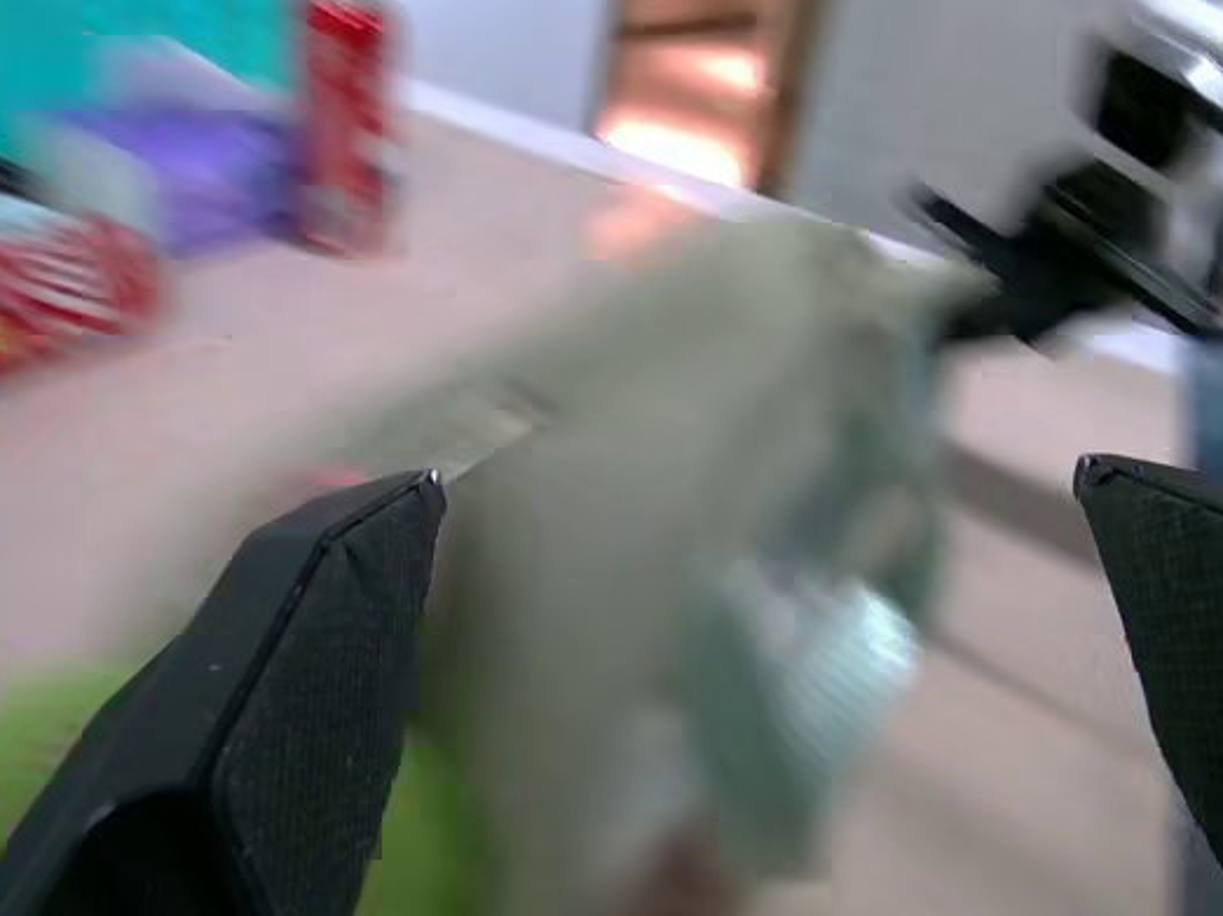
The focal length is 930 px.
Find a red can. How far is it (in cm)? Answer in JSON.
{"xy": [345, 202], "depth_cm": 51.4}
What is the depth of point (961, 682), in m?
0.34
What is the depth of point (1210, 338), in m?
0.31
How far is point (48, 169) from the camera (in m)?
0.48
